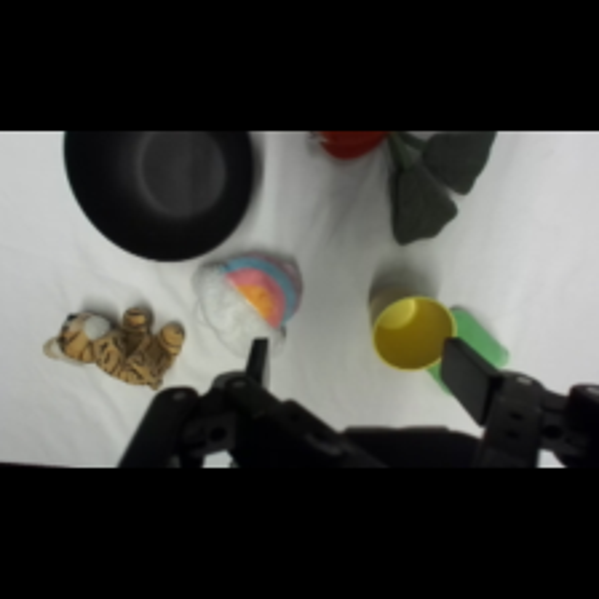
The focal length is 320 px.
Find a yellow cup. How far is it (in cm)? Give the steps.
Location: (410, 335)
Opposite edges: (375, 334), (455, 334)
Apparent size = 455 - 375 = 80 px
True size ~ 8.7 cm
Depth = focal length * true size / apparent size = 320 * 8.7 / 80 = 34.8 cm
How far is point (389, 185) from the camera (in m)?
0.349
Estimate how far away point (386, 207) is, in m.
0.356
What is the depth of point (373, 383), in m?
0.425
